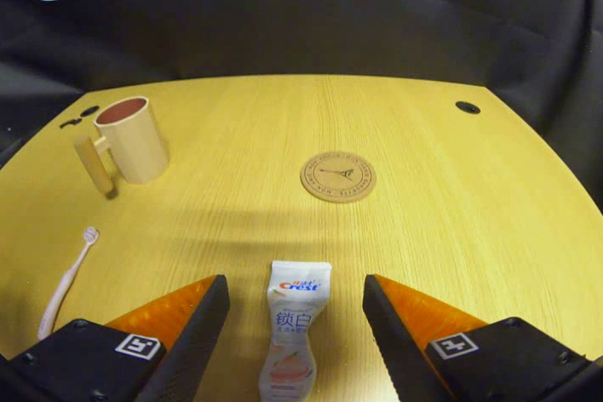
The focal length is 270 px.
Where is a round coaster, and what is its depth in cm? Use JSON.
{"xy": [338, 177], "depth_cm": 32.7}
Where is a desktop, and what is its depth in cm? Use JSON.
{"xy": [464, 232], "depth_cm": 24.4}
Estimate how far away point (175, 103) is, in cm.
51.4
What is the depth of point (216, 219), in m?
0.284
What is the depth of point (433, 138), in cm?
38.0
